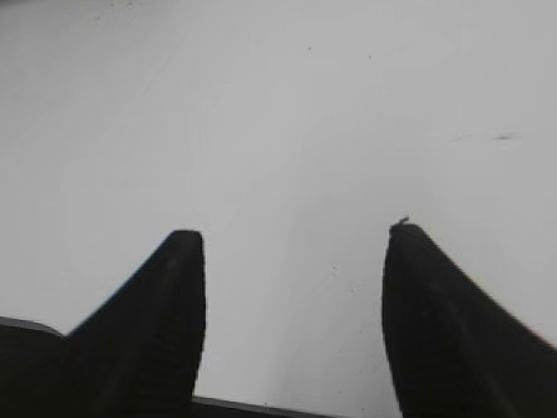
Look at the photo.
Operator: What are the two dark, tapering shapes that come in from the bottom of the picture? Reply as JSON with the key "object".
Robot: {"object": "gripper fingers"}
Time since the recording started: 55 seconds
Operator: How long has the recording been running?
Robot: 55 seconds
Operator: Work out whether point 177,45 or point 117,389 is the more distant one. Reply in plain English.
Robot: Between point 177,45 and point 117,389, the one lying at greater depth is point 177,45.
Operator: So how far away from us is the table located at 427,59 in this picture? Roughly is fine. Reply in plain English.
Robot: Looking through the camera, the table located at 427,59 is about 407 mm away.
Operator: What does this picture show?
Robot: Two dark gripper fingers reach over a plain, pale surface with a few small dark specks and marks on it.
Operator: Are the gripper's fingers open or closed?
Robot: Open
Operator: If you measured straight from point 75,262 to the table located at 427,59 with a ruler, what would you get? Roughly is fine. Reply in plain English.
Robot: In the real scene, point 75,262 and the table located at 427,59 are separated by 255 mm, point to point.
